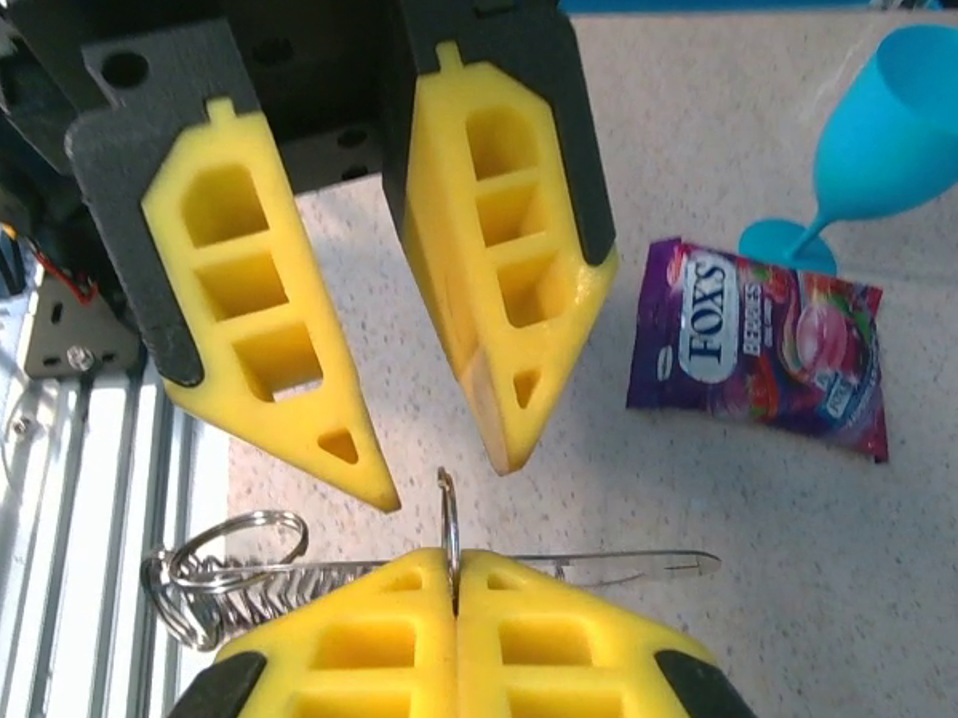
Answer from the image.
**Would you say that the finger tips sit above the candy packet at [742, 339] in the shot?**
No.

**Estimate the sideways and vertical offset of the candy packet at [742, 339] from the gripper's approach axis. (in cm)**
The gripper should go 18.6 centimetres right and 9.9 centimetres down.

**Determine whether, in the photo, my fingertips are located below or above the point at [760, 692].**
In the photo, the fingertips are above the point at [760, 692].

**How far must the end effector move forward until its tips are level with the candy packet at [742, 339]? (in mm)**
295 millimetres in the pointing direction.

